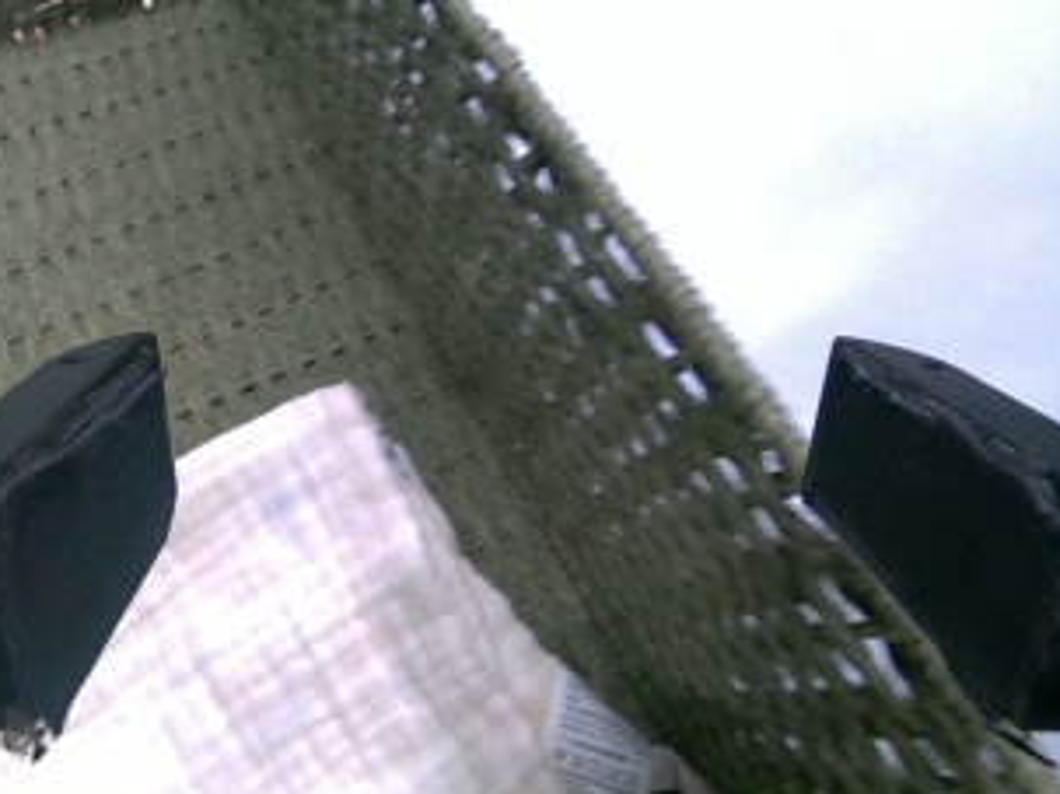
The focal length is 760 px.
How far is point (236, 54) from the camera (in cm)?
29.9
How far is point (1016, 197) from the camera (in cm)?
31.4
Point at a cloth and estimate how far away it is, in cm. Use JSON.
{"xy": [323, 676], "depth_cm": 18.8}
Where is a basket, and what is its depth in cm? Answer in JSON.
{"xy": [246, 162], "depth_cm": 27.7}
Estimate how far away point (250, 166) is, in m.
0.277
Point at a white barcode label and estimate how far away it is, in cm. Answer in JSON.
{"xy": [596, 750], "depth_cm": 19.4}
